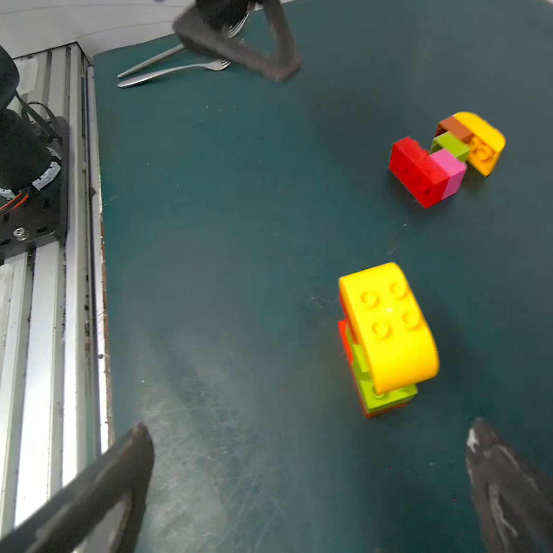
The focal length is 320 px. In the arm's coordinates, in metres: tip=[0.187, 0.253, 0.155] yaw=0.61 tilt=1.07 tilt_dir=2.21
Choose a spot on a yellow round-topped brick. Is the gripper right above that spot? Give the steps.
Yellow round-topped brick: pixel (389, 325)
Where the gripper would land: (312, 475)
Offset right in the image ≈ 0.045 m
Offset up in the image ≈ 0.060 m
Image right, in the arm's axes = (cos(yaw), sin(yaw)) = (cos(0.61), sin(0.61)) = (0.820, 0.573)
Image up, in the arm's axes = (-sin(yaw), cos(yaw)) = (-0.573, 0.820)
Move = offset right * image right + offset up * image up = 0.045 * (0.820, 0.573) + 0.060 * (-0.573, 0.820) = (0.003, 0.075) m
New position = tip + move = (0.187, 0.253) + (0.003, 0.075) = (0.190, 0.328) m
Distance to move = sqrt(0.003^2 + 0.075^2) = 0.075 m
Lined up (within 0.02 m)? 0.075 >= 0.02, so no
